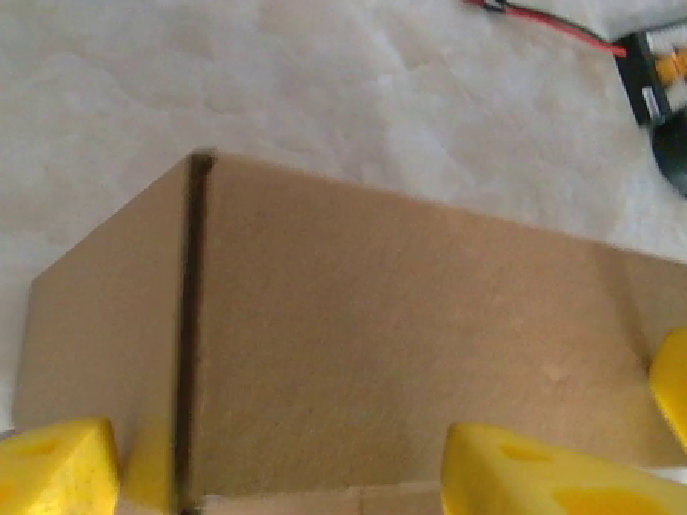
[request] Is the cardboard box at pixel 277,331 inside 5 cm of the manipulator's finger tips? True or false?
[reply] true
